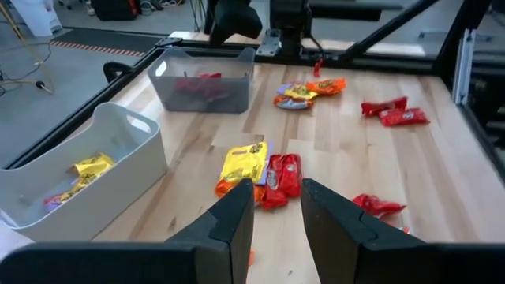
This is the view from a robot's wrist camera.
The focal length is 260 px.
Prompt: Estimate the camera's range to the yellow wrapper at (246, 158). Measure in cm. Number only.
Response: 39.2

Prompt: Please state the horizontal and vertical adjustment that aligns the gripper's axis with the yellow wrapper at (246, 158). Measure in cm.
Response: 2.4 left, then 9.8 down

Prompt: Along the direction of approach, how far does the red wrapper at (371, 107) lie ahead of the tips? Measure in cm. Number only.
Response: 38.6

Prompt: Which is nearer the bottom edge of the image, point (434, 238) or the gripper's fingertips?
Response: point (434, 238)

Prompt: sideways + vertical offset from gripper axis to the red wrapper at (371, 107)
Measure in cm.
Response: 21.1 right, then 4.5 down

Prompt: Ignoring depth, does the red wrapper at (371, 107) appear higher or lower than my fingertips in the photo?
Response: higher

